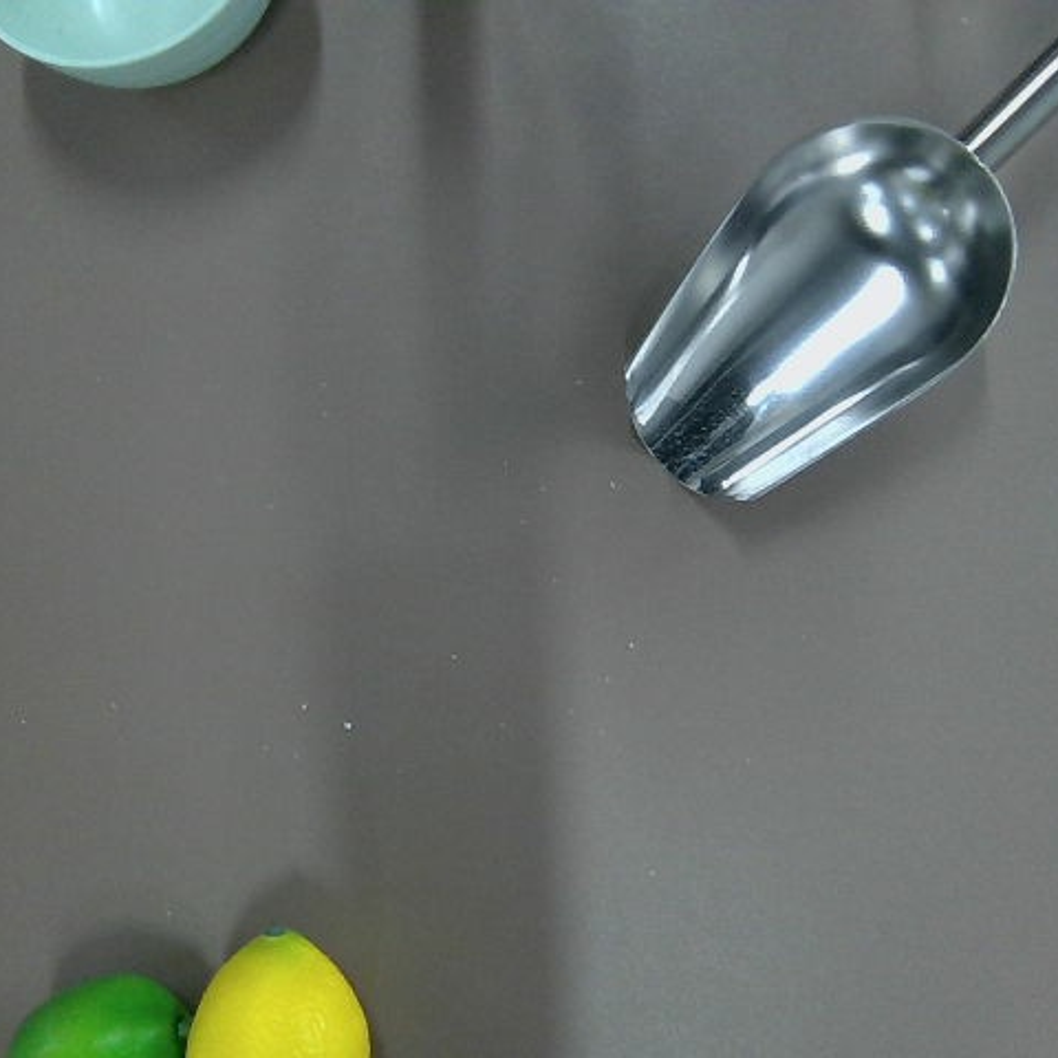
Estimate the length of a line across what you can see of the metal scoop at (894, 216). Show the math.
True size ≈ 9.0 cm
Endpoints: (803, 143), (1003, 303)
Size in the image = √((1003 - 803)² + (303 - 143)²) = 256 px
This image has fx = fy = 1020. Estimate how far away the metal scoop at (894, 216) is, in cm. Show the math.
Depth = focal length × true size / size in the image = 1020 × 9.0 / 256 = 35.9 cm
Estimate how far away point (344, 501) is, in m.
0.414
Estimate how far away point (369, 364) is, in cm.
41.6
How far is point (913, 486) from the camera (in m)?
0.384
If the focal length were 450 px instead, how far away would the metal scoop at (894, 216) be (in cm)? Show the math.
Depth = focal length × true size / size in the image = 450 × 9.0 / 256 = 15.8 cm
